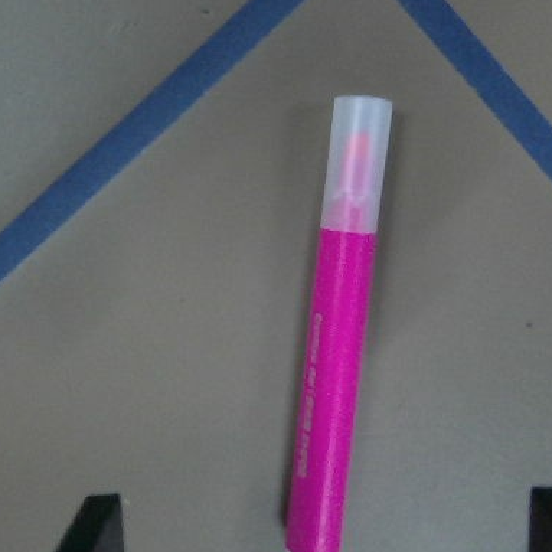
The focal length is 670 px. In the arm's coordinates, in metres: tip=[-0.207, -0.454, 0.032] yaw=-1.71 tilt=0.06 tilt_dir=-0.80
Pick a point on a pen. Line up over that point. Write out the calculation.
Pen: at (335, 411)
Spot straight below the gripper: (311, 467)
Gap right in the picture ≈ 0.007 m
Gap up in the picture ≈ 0.016 m
Picture right, in the arm's axes = (cos(yaw), sin(yaw)) = (cos(-1.71), sin(-1.71)) = (-0.139, -0.990)
Picture up, in the arm's axes = (-sin(yaw), cos(yaw)) = (0.990, -0.139)
Move = gap right × picture right + gap up × picture up = 0.007 × (-0.139, -0.990) + 0.016 × (0.990, -0.139) = (0.015, -0.009) m
New position = tip + move = (-0.207, -0.454) + (0.015, -0.009) = (-0.192, -0.463) m
Length of the move = √(0.015² + (-0.009)²) = 0.017 m
Already lined up (within 0.02 m)? 0.017 < 0.02, so yes
